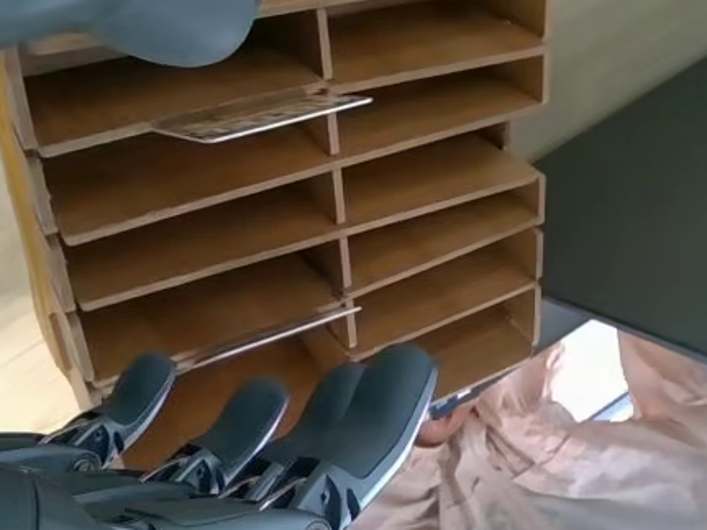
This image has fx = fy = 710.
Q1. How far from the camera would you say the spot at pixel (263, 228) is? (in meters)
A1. 0.244 m

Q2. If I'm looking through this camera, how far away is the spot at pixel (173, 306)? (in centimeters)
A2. 24.5 cm

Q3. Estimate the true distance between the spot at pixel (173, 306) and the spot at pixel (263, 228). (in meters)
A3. 0.042 m

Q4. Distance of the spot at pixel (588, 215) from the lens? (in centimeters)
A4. 37.6 cm

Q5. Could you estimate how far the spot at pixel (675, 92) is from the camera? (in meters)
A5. 0.462 m

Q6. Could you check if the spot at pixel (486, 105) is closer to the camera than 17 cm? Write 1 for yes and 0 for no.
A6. 0

